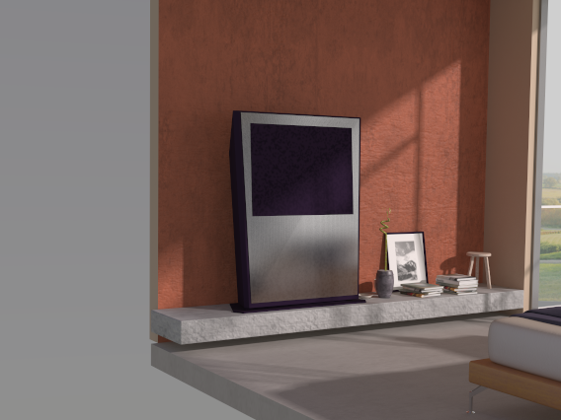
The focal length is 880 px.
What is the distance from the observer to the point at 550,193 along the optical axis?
24518mm

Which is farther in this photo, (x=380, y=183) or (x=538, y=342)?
(x=380, y=183)

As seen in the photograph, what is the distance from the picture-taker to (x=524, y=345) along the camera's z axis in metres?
4.70

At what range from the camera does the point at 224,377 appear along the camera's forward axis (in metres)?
5.92

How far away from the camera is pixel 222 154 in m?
7.26

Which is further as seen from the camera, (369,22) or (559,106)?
(559,106)

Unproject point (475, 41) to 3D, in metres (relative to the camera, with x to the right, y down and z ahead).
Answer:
(1.93, -1.67, 8.57)

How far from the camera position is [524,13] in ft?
27.0

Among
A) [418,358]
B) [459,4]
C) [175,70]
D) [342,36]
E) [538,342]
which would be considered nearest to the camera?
[538,342]

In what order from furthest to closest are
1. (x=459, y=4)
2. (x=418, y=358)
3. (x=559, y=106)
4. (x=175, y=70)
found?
(x=559, y=106), (x=459, y=4), (x=175, y=70), (x=418, y=358)

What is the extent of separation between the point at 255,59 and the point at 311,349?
2451mm

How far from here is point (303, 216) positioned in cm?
716

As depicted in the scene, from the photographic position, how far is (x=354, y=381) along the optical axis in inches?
229

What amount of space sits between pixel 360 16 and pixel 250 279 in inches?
105

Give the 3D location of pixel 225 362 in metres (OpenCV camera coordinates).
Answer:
(-0.39, 1.11, 6.37)

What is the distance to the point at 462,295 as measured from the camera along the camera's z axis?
7.91 m

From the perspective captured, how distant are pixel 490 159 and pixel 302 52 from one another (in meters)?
2.35

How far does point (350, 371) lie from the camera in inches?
240

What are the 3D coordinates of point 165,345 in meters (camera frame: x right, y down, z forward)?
(-0.90, 1.07, 6.96)

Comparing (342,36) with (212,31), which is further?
(342,36)

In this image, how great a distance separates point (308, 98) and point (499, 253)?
256 cm

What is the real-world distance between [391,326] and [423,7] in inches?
119

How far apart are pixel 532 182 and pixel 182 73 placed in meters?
3.52
